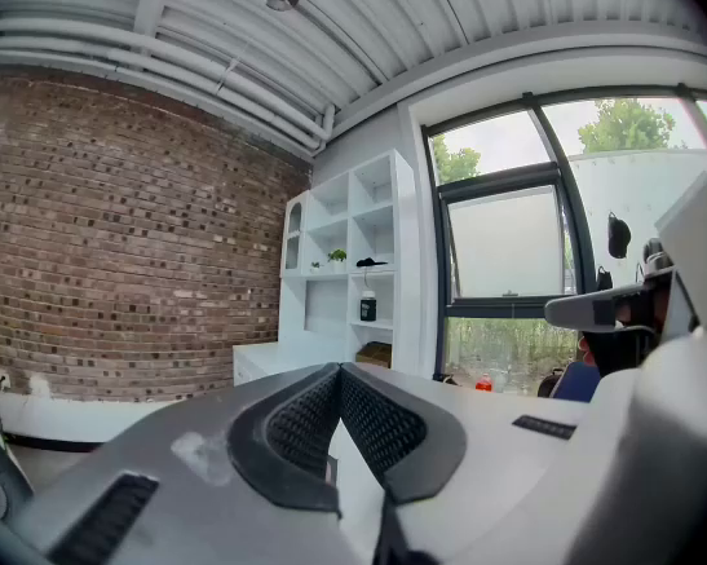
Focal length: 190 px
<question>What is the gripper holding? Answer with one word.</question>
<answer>Nothing</answer>
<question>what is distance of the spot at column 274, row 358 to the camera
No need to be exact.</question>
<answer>103cm</answer>
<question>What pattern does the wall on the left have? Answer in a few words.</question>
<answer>Brown brickwork with scattered dark bricks</answer>
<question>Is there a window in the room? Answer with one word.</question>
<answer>Yes</answer>
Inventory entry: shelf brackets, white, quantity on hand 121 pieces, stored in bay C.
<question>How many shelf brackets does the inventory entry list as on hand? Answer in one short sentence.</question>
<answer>The entry lists 121 pieces on hand.</answer>
